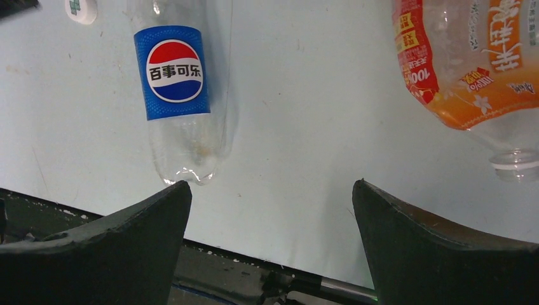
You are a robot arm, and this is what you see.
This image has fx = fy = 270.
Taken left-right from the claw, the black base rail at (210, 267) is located 73 millimeters to the left.
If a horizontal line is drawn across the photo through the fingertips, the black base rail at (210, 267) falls below it.
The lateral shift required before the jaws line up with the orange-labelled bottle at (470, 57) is 139 millimeters to the right.
